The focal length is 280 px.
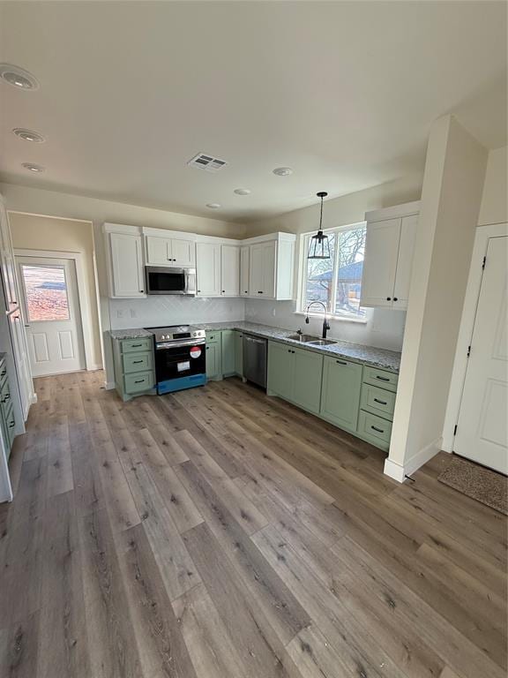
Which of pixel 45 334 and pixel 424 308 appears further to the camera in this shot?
pixel 45 334

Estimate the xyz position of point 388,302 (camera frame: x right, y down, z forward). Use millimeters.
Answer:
(1302, -354, 2670)

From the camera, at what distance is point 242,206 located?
4035 millimetres

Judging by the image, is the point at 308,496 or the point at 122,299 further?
the point at 122,299

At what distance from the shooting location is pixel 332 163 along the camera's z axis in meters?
2.57

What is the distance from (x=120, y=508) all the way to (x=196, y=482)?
58cm

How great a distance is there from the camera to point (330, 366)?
307cm

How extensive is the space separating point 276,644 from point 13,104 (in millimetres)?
3377

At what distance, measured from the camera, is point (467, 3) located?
112 cm

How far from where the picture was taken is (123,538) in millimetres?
1795

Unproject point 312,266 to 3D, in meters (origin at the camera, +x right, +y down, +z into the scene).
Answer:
(0.87, -1.08, 4.10)

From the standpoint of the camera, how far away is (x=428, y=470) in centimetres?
250

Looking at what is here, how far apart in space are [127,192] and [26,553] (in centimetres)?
368

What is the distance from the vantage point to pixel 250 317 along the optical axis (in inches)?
211

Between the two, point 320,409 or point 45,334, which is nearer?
point 320,409

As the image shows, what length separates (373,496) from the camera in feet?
7.16

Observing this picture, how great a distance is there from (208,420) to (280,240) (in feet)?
8.93

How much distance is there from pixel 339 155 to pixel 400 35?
1.16 m

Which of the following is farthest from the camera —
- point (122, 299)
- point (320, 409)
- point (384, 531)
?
point (122, 299)

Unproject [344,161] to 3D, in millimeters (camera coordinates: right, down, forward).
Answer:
(822, -1616, 2508)

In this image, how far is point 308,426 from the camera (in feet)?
10.6

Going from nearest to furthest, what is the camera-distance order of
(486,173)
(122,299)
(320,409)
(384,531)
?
(384,531) → (486,173) → (320,409) → (122,299)

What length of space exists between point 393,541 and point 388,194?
321 cm
